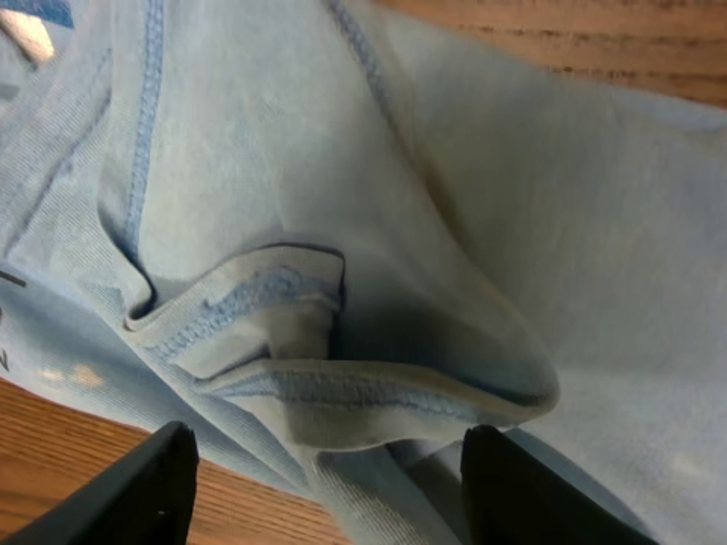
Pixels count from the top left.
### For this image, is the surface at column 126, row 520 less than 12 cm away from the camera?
yes

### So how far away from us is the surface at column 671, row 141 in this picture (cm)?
13.2 cm

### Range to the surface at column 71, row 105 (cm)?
13.2 cm

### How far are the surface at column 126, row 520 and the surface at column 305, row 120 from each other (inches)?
4.0 in

